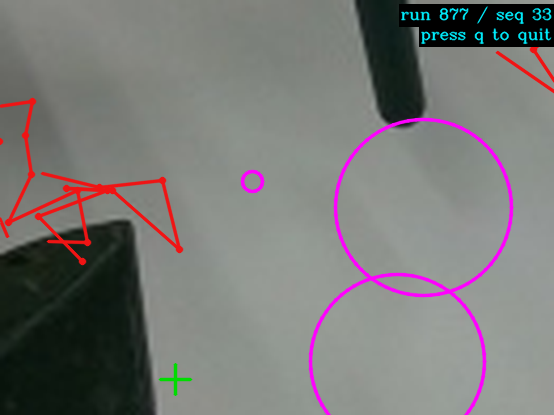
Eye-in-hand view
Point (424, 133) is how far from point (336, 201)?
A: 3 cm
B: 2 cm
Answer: A
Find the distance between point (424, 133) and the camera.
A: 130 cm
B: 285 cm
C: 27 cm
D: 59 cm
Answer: C
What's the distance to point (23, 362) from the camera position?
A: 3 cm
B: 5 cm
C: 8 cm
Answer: C
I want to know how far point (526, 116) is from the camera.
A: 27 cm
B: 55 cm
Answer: A
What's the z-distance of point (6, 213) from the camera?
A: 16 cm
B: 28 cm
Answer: B
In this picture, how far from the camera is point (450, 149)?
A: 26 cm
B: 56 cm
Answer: A
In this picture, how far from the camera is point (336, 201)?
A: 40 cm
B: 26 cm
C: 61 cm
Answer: B
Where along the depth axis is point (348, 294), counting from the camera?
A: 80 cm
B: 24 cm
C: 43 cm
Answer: B
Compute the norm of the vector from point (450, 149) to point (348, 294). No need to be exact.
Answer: 6 cm
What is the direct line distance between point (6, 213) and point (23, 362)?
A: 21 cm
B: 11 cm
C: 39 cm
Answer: A
